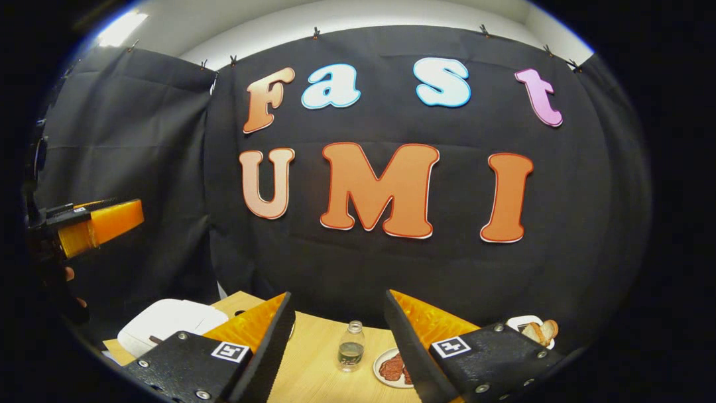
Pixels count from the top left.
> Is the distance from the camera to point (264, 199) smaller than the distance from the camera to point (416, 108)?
No
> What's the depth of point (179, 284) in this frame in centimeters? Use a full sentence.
The camera depth at point (179, 284) is 81.4 cm.
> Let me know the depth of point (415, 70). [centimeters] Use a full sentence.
From the viewpoint of this photo, point (415, 70) is 59.0 cm away.
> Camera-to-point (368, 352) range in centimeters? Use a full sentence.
The depth of point (368, 352) is 46.9 cm.
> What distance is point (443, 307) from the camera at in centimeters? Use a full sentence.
From the viewpoint of this photo, point (443, 307) is 61.3 cm away.
